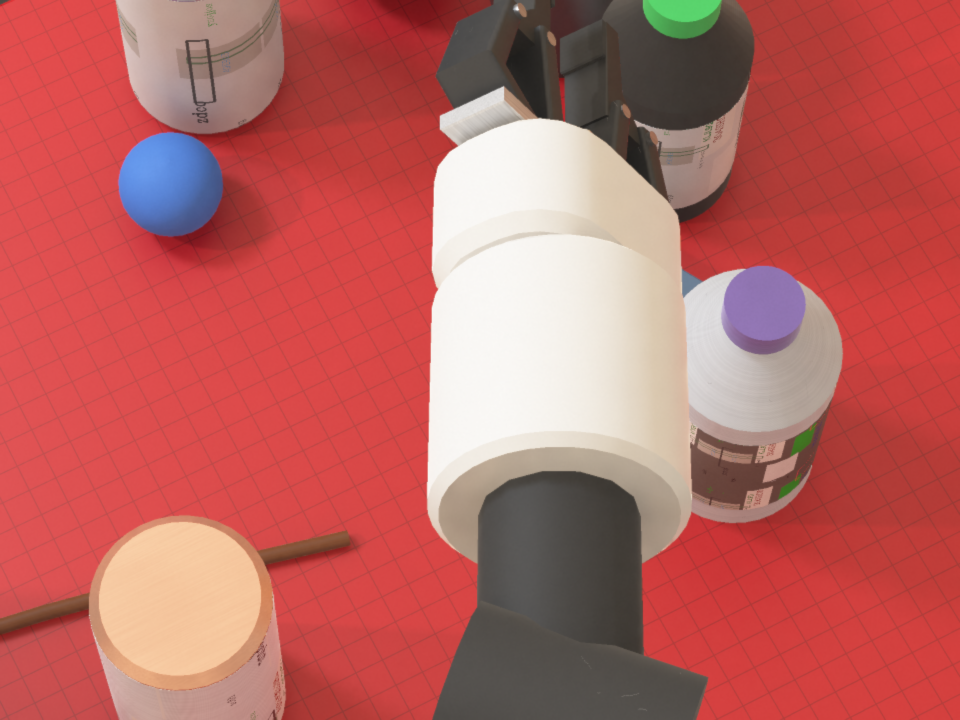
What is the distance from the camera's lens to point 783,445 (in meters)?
1.238

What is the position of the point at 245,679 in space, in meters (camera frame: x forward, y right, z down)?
(1.176, -0.085, 0.115)

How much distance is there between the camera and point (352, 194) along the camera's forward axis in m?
1.365

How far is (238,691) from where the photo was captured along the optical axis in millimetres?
1181

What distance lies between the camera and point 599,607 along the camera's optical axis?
32.98 inches

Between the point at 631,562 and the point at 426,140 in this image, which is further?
the point at 426,140

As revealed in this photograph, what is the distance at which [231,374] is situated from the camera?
133.2 centimetres

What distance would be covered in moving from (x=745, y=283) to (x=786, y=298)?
0.016 m

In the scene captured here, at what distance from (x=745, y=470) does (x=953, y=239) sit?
0.556 feet

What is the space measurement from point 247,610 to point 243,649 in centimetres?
1.4

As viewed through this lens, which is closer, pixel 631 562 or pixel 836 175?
pixel 631 562

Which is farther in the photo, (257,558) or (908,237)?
(908,237)

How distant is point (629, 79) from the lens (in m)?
1.267

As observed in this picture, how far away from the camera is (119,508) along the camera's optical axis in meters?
1.308

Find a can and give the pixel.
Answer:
(187,624)

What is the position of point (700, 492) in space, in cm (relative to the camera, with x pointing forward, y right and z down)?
(128.8, 8.7, 5.2)

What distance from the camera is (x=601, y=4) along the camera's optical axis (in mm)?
1311

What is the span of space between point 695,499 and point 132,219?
264mm
